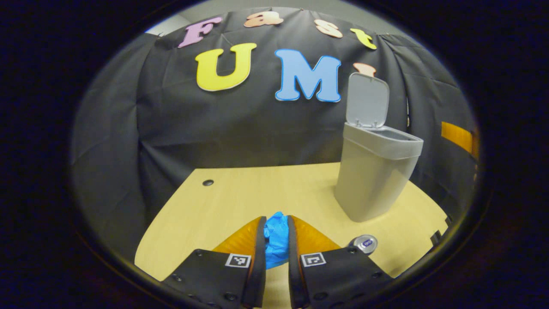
At what distance from the camera does the blue crumpled paper seen at (276, 239) appear? roughly 9 centimetres
What's the z-distance of pixel (167, 131) from the camera? roughly 52 centimetres
Depth reading at pixel (227, 64)? roughly 43 centimetres
I'm wondering how far the blue crumpled paper seen at (276, 239) is from pixel (197, 102). roughly 63 centimetres
camera to pixel (203, 98) distance pls roughly 49 centimetres
What depth would a depth sensor at the camera report for pixel (226, 85)? roughly 47 centimetres
